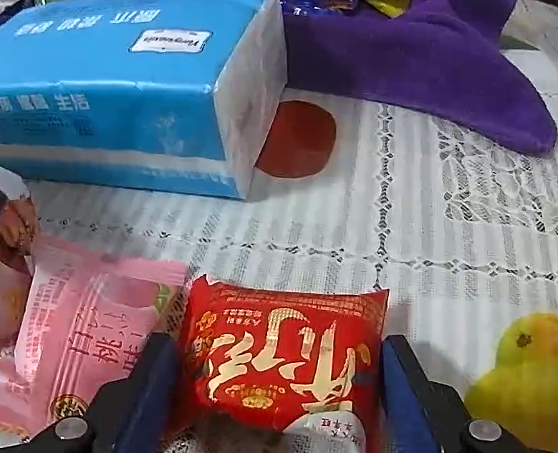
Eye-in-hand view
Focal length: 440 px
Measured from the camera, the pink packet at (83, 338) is 11 centimeters away.
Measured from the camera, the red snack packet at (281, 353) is 10 centimeters away.
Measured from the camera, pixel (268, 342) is 11 centimeters away.
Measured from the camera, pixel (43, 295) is 11 centimeters away.
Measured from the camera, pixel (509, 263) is 14 centimeters away.
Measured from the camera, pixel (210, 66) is 13 centimeters away.
